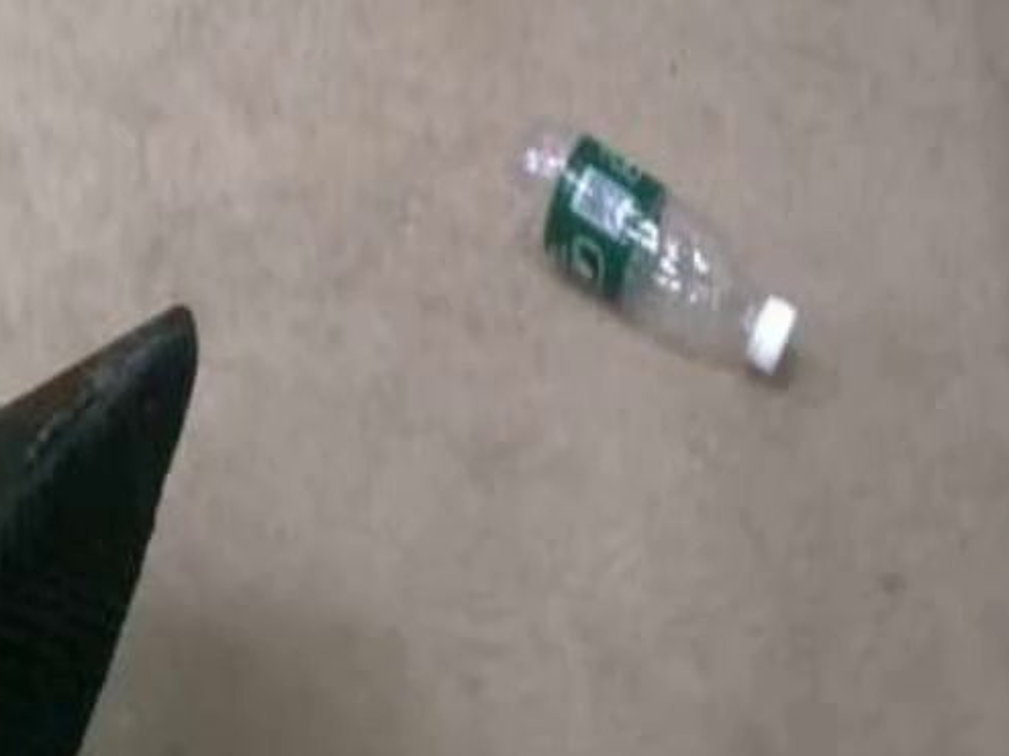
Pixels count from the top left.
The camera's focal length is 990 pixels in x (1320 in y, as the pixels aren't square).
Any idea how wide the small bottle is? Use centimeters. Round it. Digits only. 7
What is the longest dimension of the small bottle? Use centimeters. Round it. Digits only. 21
